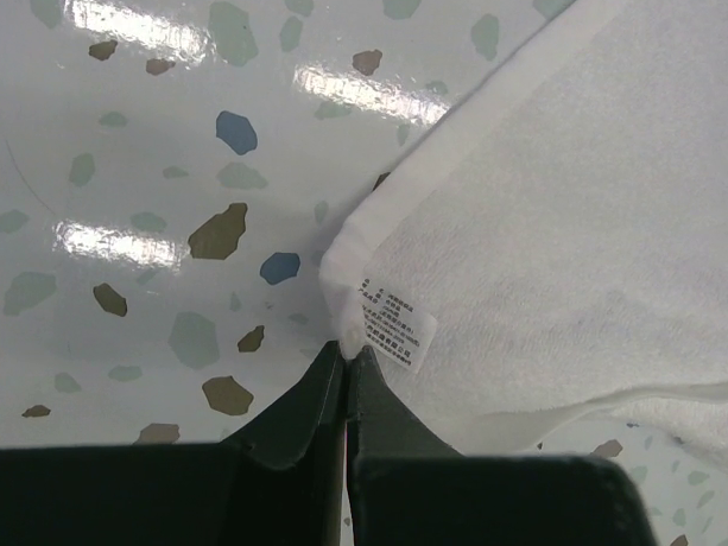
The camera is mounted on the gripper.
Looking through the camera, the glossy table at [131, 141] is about 6.1 inches away.
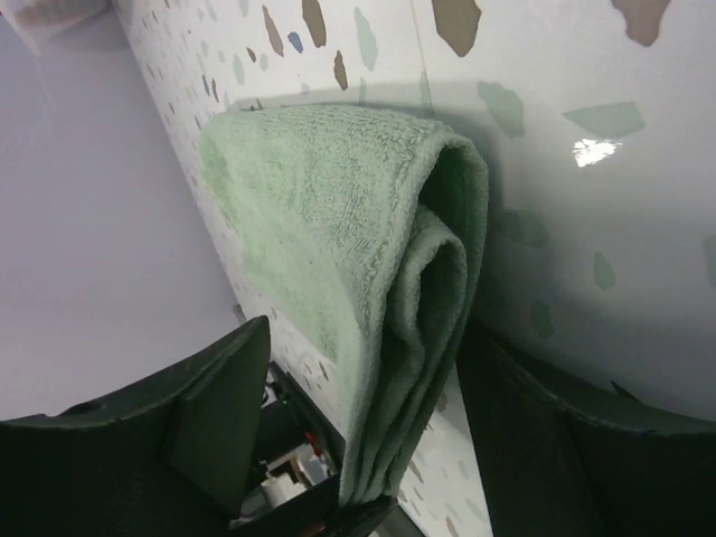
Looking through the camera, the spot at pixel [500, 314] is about 5.1 inches away.
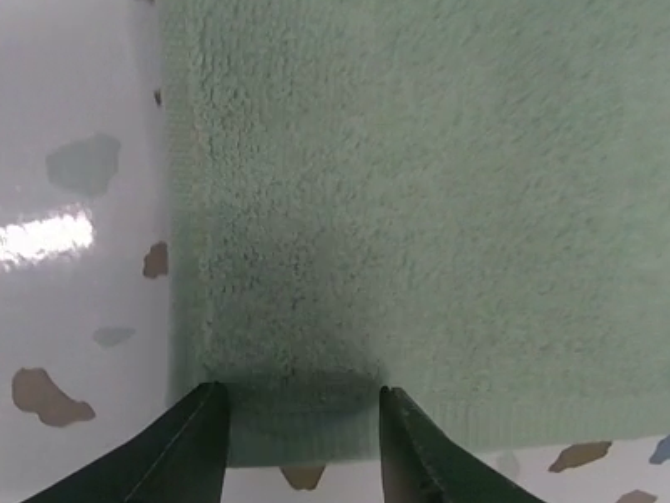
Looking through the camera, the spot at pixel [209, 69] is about 5.1 inches away.
